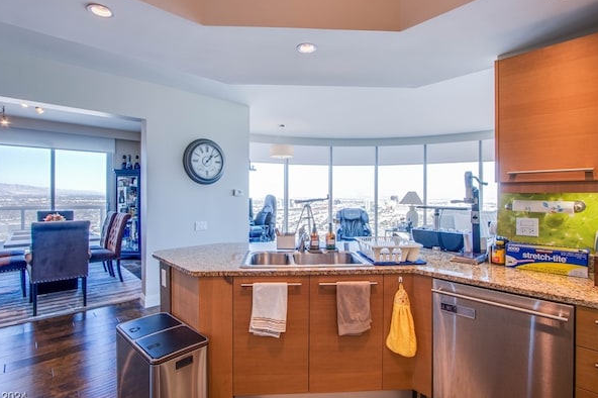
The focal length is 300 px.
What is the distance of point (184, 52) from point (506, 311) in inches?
98.7

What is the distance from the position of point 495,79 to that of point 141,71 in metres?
3.28

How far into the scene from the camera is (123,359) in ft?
5.77

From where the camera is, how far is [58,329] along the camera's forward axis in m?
2.96

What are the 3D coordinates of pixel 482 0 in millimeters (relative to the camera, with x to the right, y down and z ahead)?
(915, -994, 1510)

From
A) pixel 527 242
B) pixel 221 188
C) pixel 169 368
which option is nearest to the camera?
pixel 169 368

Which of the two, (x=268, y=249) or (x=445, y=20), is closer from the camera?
(x=445, y=20)

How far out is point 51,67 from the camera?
293 cm

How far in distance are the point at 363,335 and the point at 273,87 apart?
2930mm

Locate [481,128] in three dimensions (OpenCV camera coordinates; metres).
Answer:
(3.68, -1.43, 6.16)

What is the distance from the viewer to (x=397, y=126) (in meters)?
5.96

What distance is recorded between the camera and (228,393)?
185 cm

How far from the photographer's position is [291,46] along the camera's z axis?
1986 mm

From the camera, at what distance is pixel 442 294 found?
70.5 inches

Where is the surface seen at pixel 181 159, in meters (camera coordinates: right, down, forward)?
(-1.52, -0.52, 3.85)

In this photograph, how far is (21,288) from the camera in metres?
4.01

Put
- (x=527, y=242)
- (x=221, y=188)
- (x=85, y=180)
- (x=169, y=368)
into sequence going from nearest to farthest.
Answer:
(x=169, y=368)
(x=527, y=242)
(x=221, y=188)
(x=85, y=180)

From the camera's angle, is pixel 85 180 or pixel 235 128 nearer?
pixel 235 128

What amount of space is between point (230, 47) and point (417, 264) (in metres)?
1.89

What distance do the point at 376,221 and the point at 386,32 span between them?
20.2ft

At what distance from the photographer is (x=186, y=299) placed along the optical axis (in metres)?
1.96

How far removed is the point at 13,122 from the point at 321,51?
5.85m

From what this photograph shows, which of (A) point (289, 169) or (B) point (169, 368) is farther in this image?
(A) point (289, 169)
